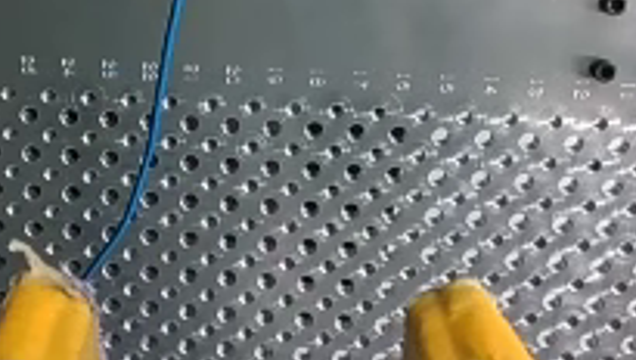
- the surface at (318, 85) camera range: 43.8 cm
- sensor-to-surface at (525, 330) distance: 47.4 cm
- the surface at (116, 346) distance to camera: 48.4 cm
